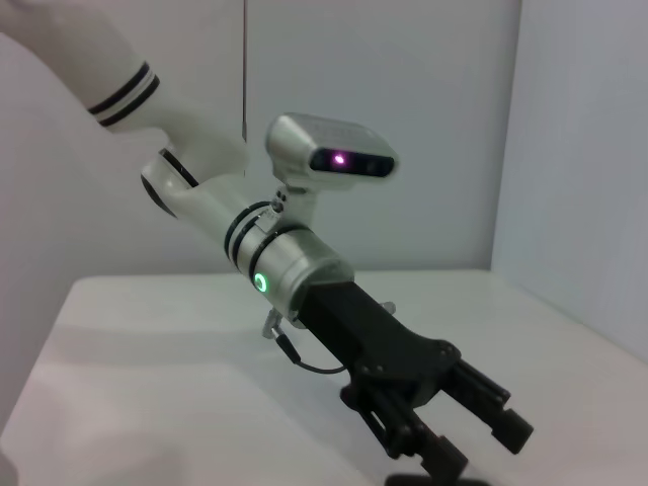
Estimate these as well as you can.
The distance of the surface at (x=482, y=30) from the surface at (x=60, y=279) is about 24.5 in.
The z-distance from the camera to the surface at (x=138, y=354) is 22.6 in.
Relative to the camera, the surface at (x=354, y=75) sits at a depth of 30.3 in.
For the surface at (x=159, y=106) versus the surface at (x=396, y=209), closer to the camera is the surface at (x=159, y=106).
